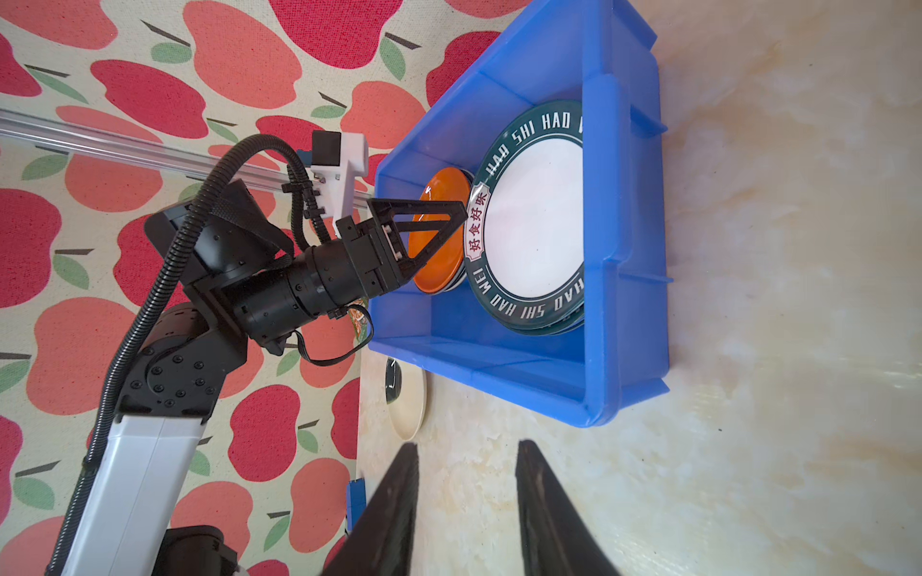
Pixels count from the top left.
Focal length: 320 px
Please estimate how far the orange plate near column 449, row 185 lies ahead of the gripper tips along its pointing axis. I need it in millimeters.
346
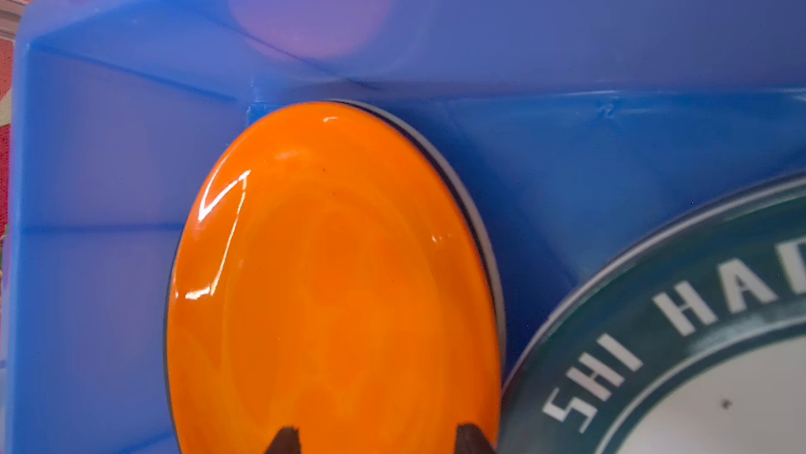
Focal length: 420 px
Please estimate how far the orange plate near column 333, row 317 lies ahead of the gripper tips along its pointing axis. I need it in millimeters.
61
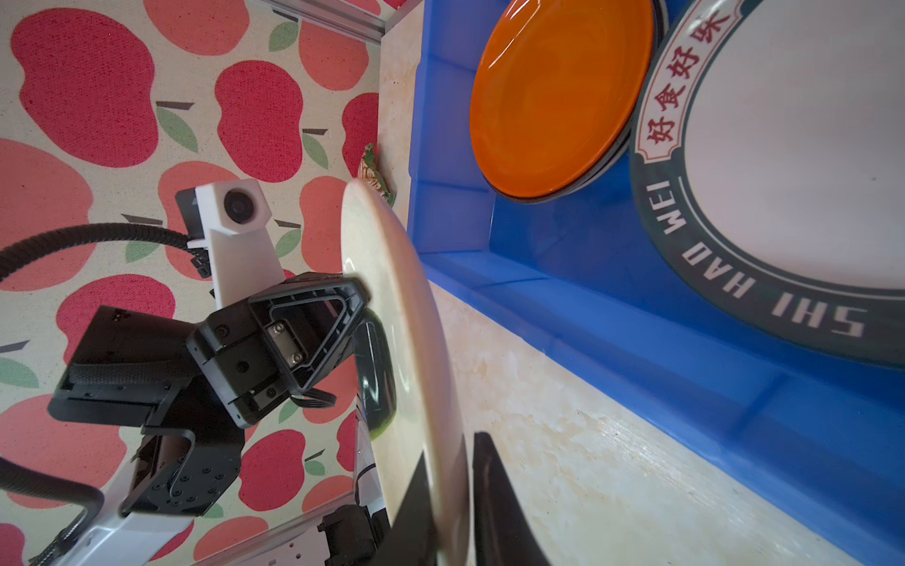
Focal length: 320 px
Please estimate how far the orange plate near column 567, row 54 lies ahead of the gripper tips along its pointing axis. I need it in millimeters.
214
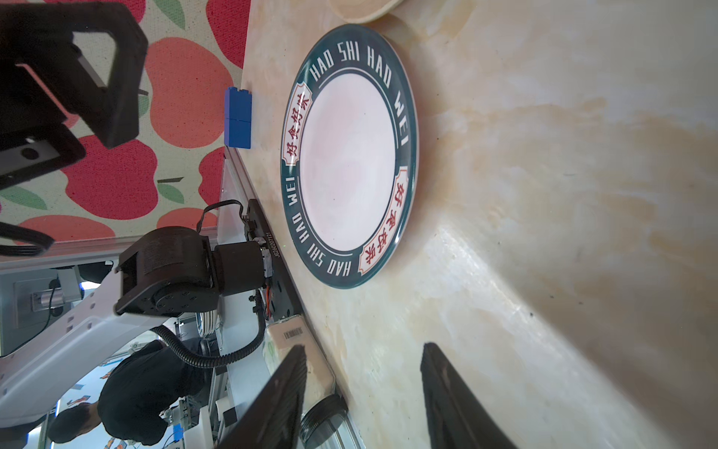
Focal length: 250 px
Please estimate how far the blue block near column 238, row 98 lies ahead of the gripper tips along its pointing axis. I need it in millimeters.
348
